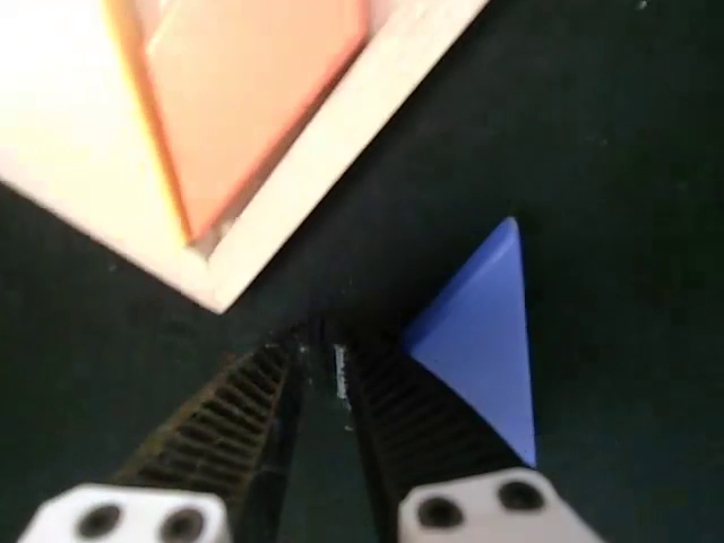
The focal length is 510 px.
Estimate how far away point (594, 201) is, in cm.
10.1
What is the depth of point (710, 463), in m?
0.138
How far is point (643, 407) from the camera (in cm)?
12.9
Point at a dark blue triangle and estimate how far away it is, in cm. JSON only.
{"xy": [481, 328], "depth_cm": 11.2}
